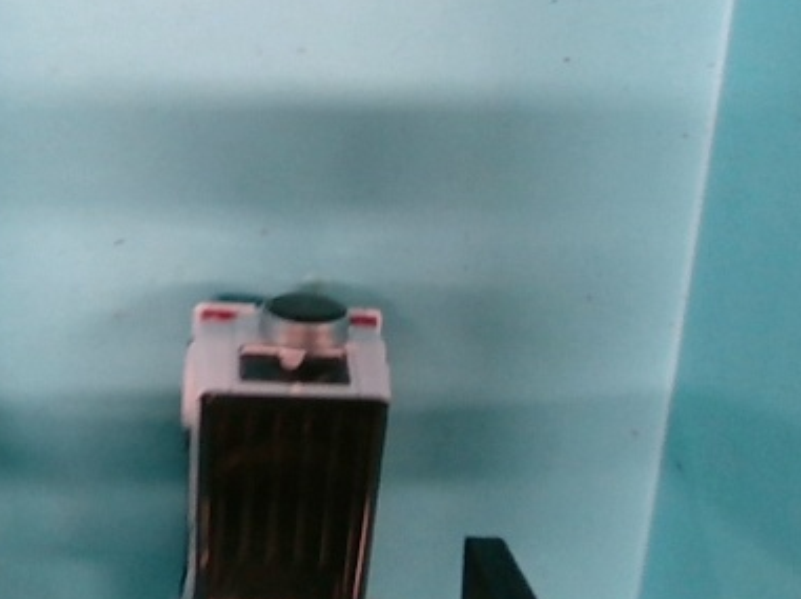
How far off is the white jeep toy located at (284, 490) from whoever took this picture?
=> 188 mm
how much left or right till im lined up with the white jeep toy located at (284, 490)
=> Right: 11 mm
How much do I need to move up or down, in my own frame, to center the gripper on the white jeep toy located at (284, 490)?
=> Up: 4 mm
